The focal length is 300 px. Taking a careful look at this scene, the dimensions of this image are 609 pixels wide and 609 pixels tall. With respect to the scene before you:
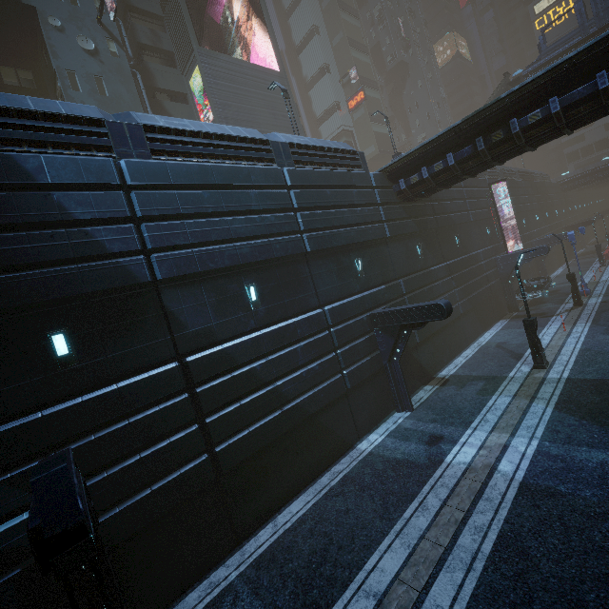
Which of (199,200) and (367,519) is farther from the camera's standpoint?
(199,200)

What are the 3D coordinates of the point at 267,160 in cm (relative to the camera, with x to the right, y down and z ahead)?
(-153, -601, 1270)

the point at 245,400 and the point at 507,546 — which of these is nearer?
the point at 507,546

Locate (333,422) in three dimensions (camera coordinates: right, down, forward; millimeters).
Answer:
(1171, 4781, 12289)

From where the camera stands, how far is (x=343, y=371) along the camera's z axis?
12906mm

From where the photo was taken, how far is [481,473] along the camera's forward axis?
9.23m

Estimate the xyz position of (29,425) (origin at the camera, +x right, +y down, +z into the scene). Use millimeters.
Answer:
(-5973, 2640, 6625)

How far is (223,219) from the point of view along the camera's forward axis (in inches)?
406

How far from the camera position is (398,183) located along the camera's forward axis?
17.5m

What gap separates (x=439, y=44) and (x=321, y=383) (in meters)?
100

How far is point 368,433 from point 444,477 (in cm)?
422

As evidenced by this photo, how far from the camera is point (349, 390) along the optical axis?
13.1 meters

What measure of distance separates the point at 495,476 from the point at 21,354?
1286 centimetres

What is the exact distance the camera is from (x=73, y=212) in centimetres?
770

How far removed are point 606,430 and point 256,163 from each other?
15.1 metres

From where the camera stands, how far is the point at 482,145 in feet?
44.6

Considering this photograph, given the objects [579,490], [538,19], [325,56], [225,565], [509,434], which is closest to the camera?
[579,490]

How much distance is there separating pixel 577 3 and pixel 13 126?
4254 cm

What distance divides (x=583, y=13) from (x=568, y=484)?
39.3 meters

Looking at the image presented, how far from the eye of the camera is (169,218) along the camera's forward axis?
9.33 metres

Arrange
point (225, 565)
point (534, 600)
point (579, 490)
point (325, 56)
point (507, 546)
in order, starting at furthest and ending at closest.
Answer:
point (325, 56), point (225, 565), point (579, 490), point (507, 546), point (534, 600)

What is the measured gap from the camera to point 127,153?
9.14m

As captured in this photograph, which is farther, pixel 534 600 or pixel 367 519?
pixel 367 519
